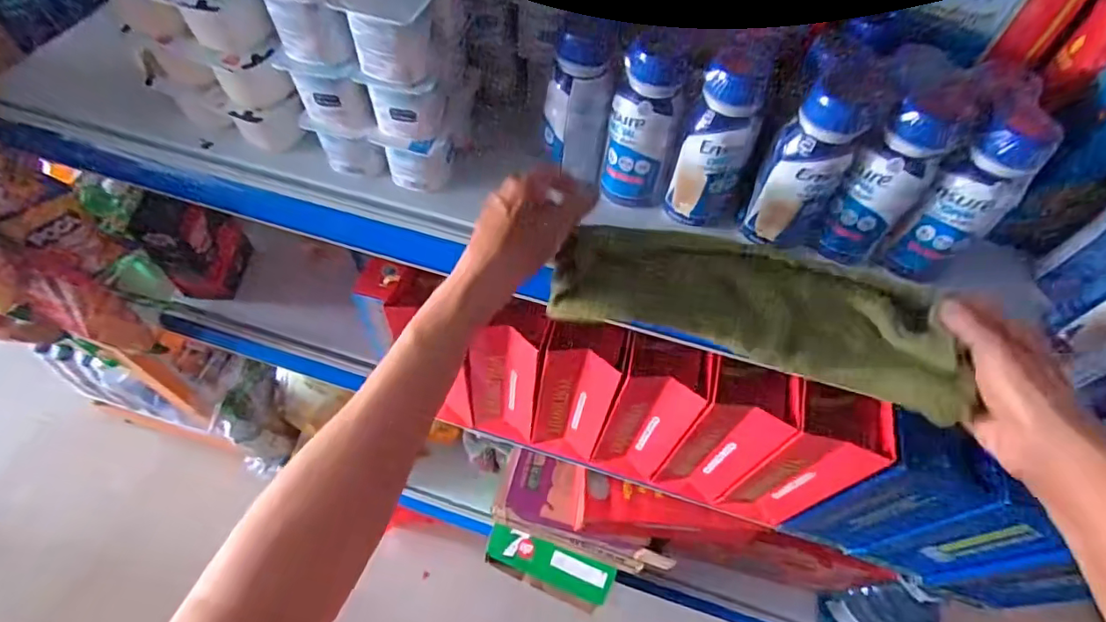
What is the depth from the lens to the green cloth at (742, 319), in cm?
36.3
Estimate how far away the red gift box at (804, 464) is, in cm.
57.6
